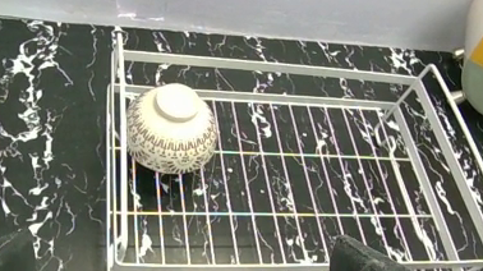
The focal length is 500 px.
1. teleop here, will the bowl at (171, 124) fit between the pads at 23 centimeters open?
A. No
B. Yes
B
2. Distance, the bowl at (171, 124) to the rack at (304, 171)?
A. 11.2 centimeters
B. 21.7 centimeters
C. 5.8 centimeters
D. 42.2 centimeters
B
